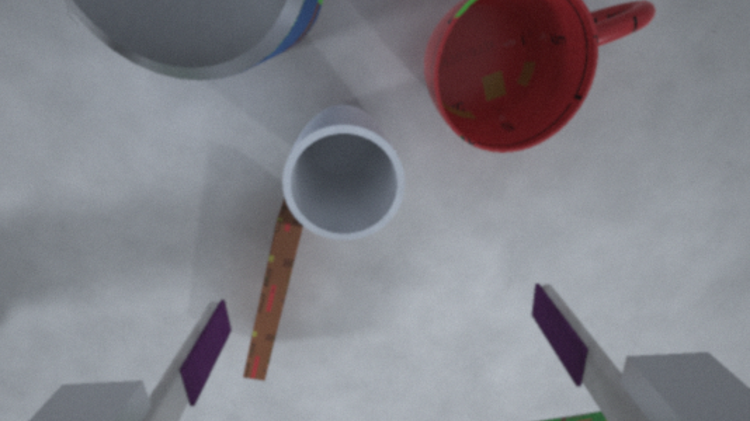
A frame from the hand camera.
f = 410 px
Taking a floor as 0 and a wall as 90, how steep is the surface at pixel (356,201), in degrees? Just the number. 87
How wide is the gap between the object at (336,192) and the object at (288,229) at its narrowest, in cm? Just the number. 1.9
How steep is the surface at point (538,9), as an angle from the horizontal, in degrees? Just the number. 83
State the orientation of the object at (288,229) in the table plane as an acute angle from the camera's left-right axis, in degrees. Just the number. 73
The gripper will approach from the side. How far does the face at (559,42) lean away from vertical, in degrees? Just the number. 6
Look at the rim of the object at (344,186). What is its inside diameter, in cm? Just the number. 4.6
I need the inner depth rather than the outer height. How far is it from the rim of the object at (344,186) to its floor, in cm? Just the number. 7.0
